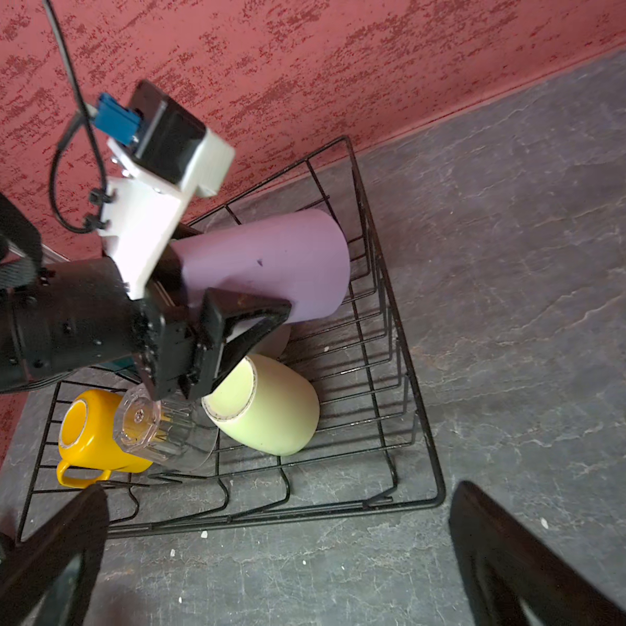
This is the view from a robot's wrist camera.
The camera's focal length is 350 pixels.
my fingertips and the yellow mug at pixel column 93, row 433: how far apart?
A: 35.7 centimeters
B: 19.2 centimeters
A
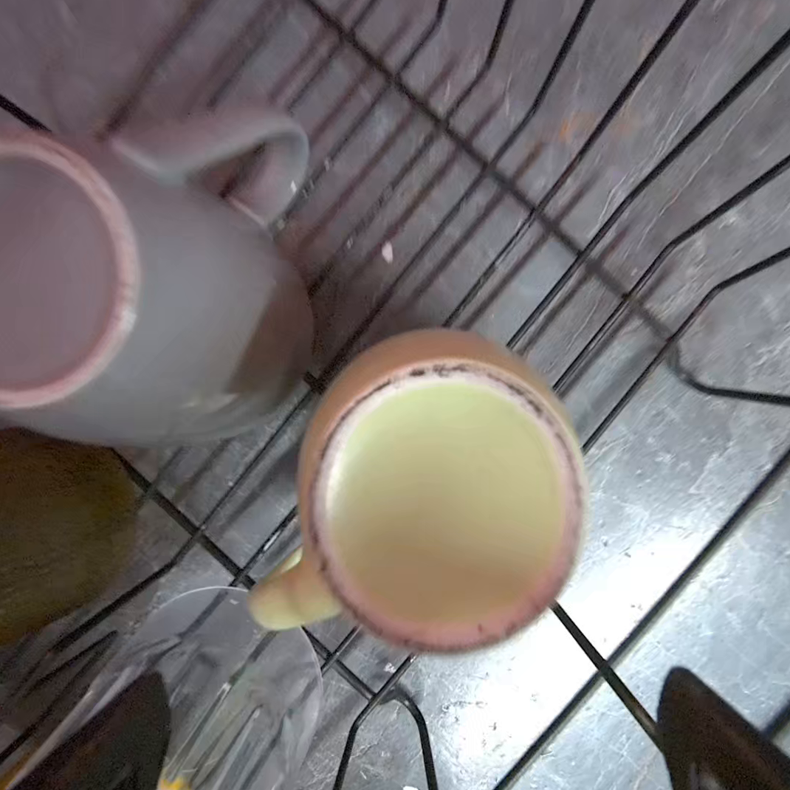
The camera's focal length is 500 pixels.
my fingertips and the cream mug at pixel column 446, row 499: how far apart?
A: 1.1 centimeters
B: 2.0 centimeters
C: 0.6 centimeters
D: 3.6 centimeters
D
